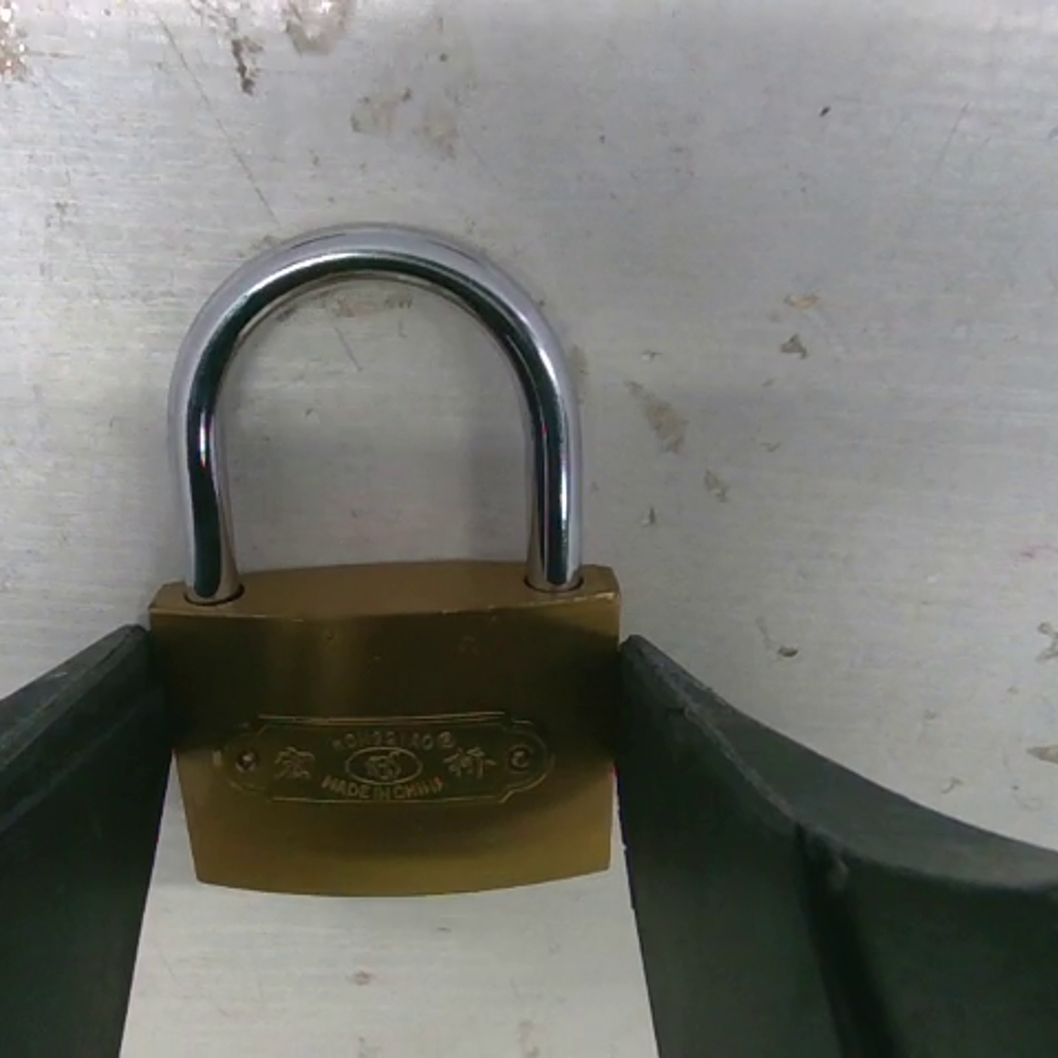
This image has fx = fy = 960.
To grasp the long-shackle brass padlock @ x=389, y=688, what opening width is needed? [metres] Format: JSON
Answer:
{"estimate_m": 0.055}
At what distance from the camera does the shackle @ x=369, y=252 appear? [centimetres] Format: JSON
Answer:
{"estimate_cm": 12.5}
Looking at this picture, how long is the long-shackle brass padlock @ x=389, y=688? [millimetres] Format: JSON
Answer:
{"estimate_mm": 100}
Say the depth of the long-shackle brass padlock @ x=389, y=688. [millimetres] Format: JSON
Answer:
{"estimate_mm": 135}
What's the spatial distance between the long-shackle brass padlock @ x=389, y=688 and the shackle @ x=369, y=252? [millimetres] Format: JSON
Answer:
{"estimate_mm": 60}
